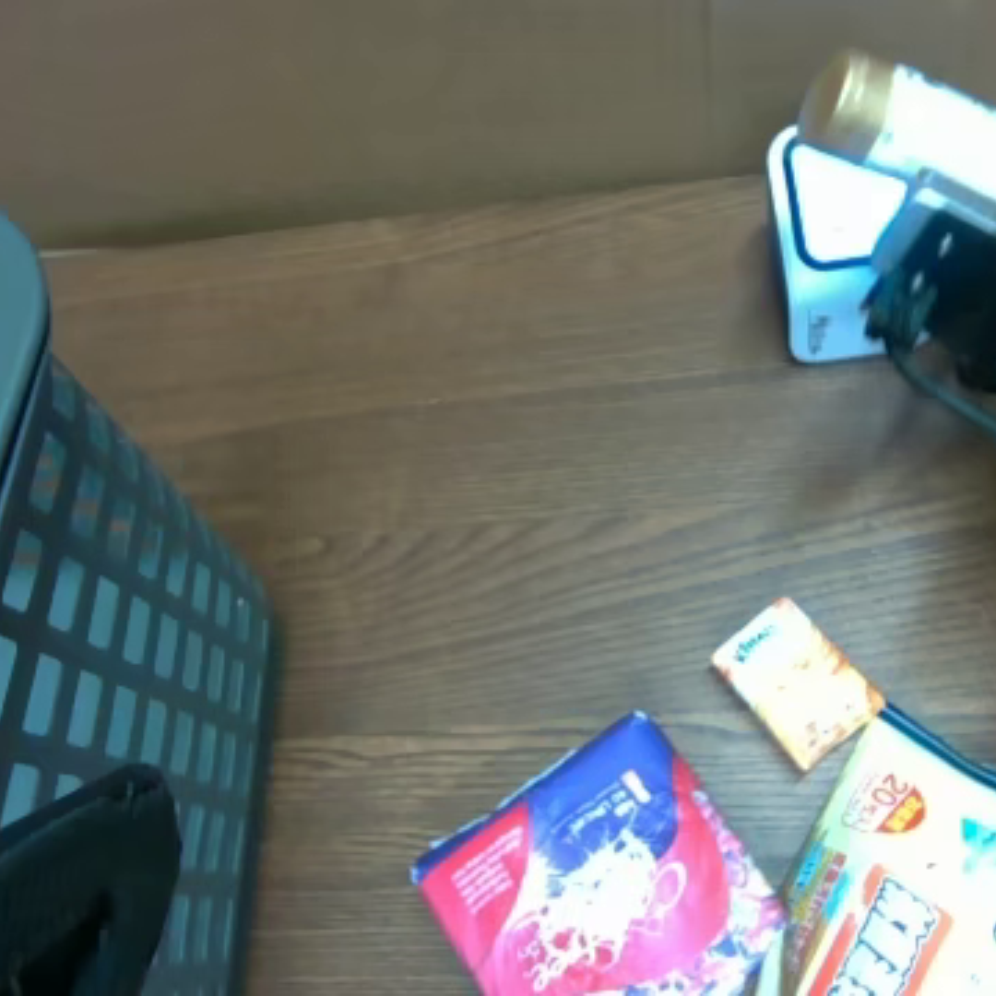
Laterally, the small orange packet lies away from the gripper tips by 78 millimetres right.
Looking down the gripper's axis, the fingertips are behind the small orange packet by 305 millimetres.
